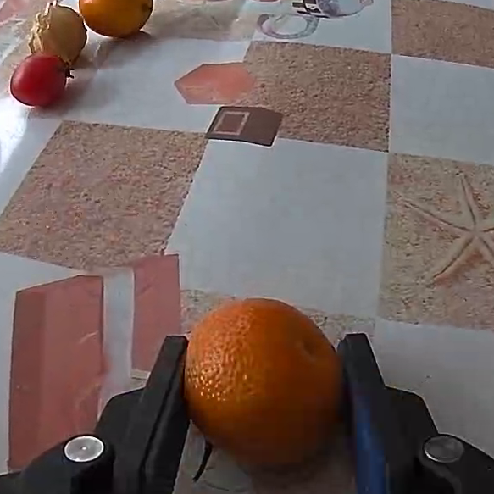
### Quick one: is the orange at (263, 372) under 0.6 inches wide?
no

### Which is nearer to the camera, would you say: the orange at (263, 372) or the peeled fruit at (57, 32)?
the orange

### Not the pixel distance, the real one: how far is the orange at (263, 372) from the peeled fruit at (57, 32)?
about 182 millimetres

